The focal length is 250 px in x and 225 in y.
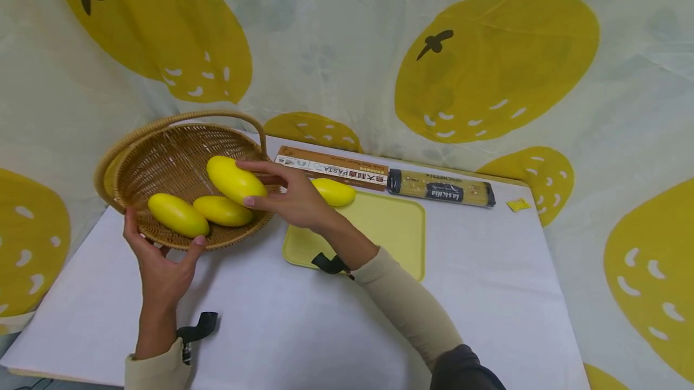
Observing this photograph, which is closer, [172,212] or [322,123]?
[172,212]

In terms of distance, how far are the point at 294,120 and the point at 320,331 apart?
51.1 centimetres

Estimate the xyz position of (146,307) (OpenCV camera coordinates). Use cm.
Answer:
(-28.2, 18.4, 36.9)

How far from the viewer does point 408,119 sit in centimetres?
57.8

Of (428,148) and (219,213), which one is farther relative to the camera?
(428,148)

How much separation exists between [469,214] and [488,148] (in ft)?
0.61

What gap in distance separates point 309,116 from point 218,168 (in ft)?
0.95

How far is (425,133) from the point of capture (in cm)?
60.7

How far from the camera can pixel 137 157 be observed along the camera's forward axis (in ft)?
1.57

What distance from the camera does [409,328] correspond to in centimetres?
36.7

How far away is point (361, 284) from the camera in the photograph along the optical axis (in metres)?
0.37

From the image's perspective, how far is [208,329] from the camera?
1.381 feet

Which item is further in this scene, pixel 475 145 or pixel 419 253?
pixel 475 145

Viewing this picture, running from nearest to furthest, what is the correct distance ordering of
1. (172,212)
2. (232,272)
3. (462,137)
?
(172,212)
(232,272)
(462,137)

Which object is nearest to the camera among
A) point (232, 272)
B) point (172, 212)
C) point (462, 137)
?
point (172, 212)

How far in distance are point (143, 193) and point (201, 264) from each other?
0.19m

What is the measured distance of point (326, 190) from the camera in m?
0.58

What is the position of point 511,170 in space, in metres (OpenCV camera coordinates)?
(0.461, -0.071, 0.687)

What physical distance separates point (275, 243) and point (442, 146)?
47.7 centimetres

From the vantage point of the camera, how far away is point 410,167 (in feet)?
2.21

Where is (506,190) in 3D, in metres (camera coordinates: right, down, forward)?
(0.444, -0.010, 0.683)

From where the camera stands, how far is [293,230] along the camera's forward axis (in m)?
0.55

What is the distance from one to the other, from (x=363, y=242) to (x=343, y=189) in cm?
24.5
